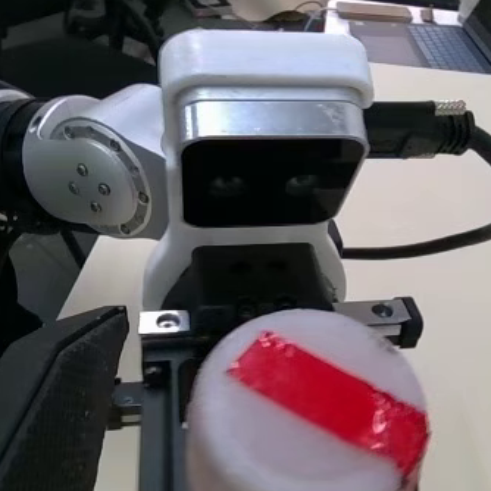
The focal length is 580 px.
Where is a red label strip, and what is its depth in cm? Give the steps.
Location: (310, 387)
Edge pixels: (247, 350), (424, 450)
Apparent span = √((424 - 247)² + (450 - 350)²) = 203 px
Actual span ≈ 3.2 cm
Depth = focal length × actual span / apparent span = 580 × 3.2 / 203 = 9.1 cm
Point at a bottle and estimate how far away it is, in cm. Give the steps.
Location: (310, 429)
Edge pixels: (187, 465), (419, 467)
Apparent span = √((419 - 187)² + (467 - 465)²) = 232 px
Actual span ≈ 3.7 cm
Depth = focal length × actual span / apparent span = 580 × 3.7 / 232 = 9.2 cm
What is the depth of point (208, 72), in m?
0.122
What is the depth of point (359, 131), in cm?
12.5
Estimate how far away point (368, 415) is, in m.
0.090
